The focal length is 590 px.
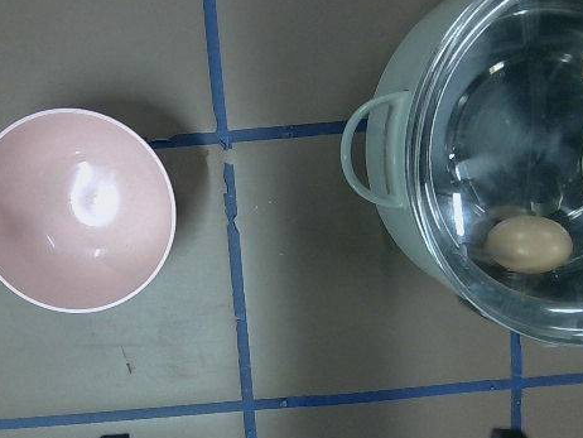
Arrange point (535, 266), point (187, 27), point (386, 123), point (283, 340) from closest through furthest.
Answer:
point (386, 123) < point (535, 266) < point (187, 27) < point (283, 340)

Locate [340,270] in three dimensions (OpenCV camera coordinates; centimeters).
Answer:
(4.1, 4.4, 50.2)

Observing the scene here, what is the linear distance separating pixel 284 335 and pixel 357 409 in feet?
0.315

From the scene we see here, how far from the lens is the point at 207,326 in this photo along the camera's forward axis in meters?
0.503

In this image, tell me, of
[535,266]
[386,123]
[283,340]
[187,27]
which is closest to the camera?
[386,123]

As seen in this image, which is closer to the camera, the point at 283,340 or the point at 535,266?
the point at 535,266

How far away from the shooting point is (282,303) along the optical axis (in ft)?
1.652

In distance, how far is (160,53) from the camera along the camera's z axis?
1.531 feet

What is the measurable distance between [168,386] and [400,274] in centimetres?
22.6

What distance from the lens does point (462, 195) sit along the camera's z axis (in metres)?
0.452

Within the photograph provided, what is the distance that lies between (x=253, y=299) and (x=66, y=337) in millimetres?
166

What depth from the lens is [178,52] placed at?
467mm

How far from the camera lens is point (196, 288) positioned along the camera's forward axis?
49.7 centimetres

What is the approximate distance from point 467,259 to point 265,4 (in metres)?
0.252

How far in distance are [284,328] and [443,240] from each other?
0.192m

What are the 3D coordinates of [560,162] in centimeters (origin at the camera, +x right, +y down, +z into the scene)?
(20.2, -4.2, 45.3)

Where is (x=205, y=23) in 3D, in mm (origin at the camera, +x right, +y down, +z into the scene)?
(-69, -155, 465)

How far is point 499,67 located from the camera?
0.437 meters

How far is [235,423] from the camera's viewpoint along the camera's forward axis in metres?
0.518

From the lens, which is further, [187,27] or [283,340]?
[283,340]

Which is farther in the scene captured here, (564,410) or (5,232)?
(564,410)

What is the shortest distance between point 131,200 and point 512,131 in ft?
0.983

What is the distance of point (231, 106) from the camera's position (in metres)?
0.476
